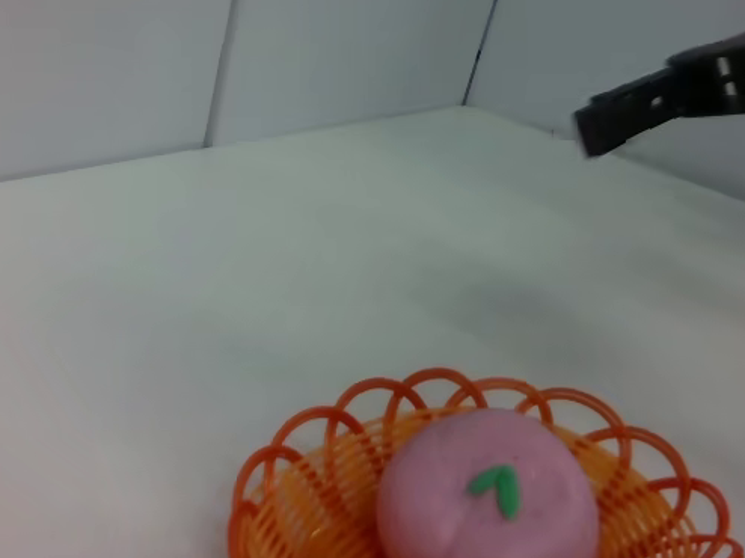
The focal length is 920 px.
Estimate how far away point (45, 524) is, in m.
0.291
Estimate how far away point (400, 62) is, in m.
0.796
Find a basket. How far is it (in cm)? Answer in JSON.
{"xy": [296, 486], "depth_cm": 28.9}
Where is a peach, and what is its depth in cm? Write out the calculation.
Position in the image: (487, 507)
Endpoints: (379, 491), (593, 491)
Apparent span = 593 - 379 = 214 px
Physical span ≈ 6.3 cm
Distance = focal length * physical span / apparent span = 920 * 6.3 / 214 = 27.1 cm
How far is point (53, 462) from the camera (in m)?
0.317
